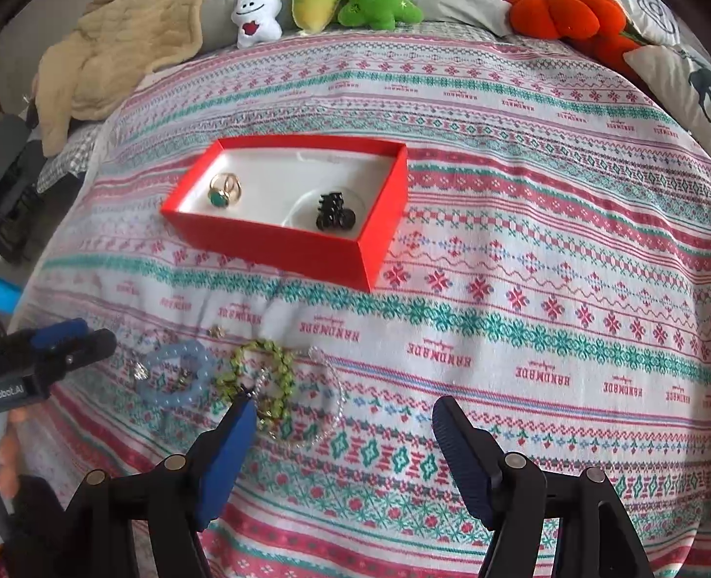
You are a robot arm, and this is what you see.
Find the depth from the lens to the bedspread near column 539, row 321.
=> I'd say 17.3 centimeters.
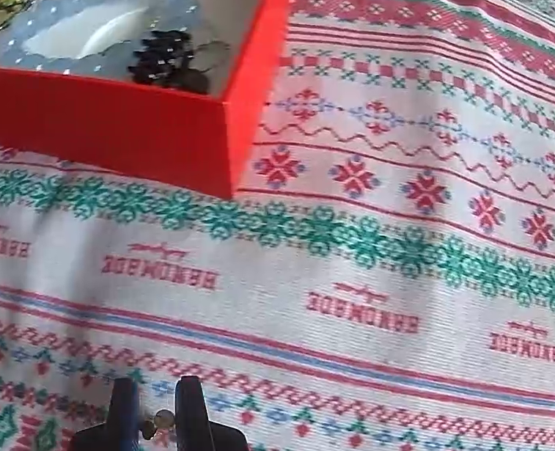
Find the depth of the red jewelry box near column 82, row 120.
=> I'd say 13.5 centimeters.
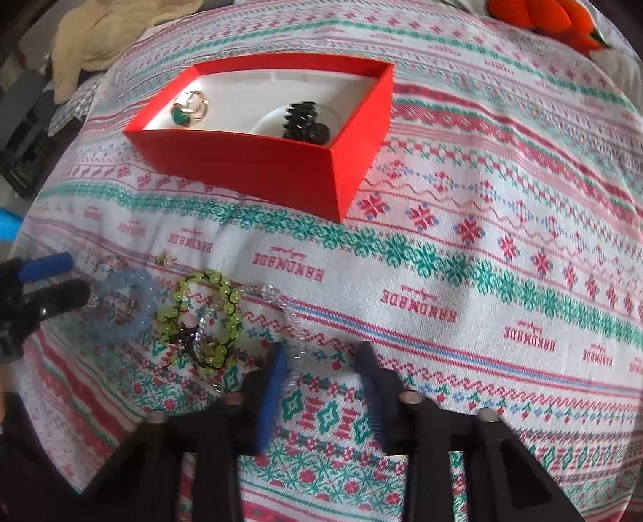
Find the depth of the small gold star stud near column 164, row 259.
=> I'd say 15.0 centimeters.
